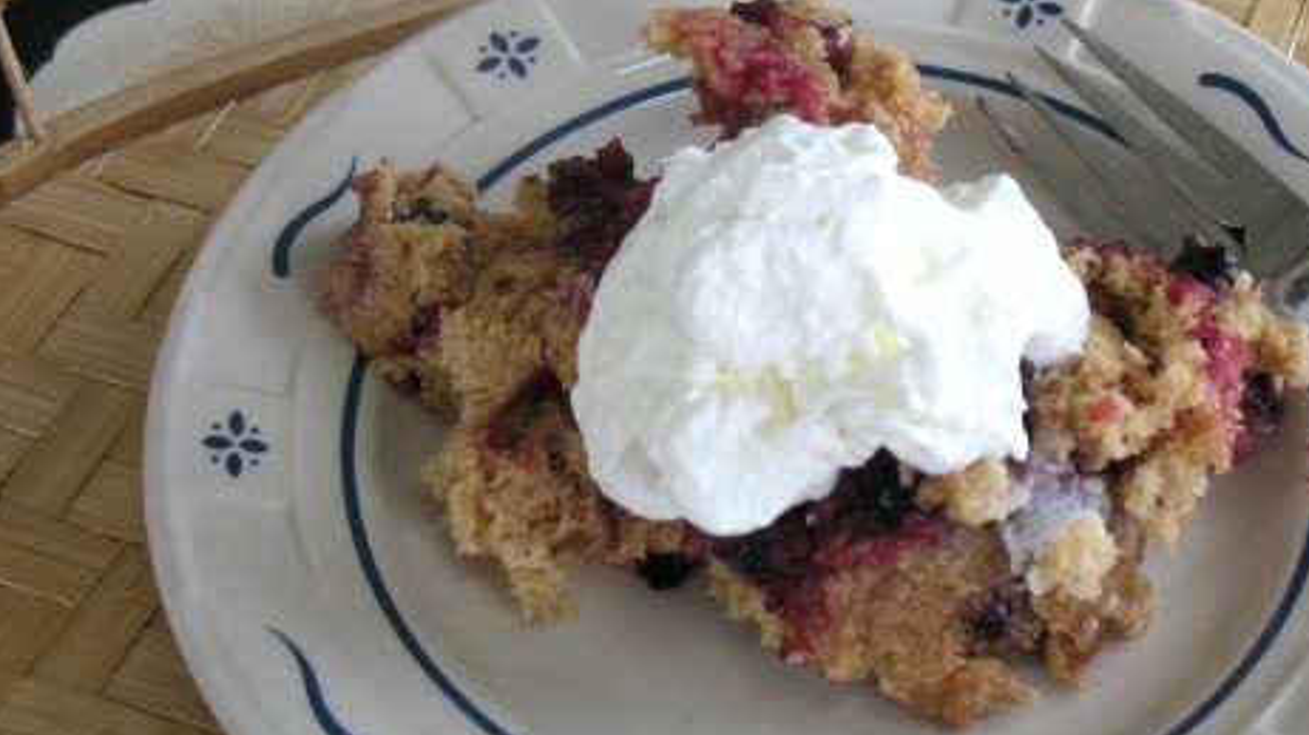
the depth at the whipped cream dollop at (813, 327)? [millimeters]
429 millimeters
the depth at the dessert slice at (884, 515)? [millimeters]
445 millimeters
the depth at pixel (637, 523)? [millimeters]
458 millimeters
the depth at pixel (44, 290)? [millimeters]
519 millimeters
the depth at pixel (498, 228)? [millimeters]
486 millimeters
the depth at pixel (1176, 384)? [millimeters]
452 millimeters
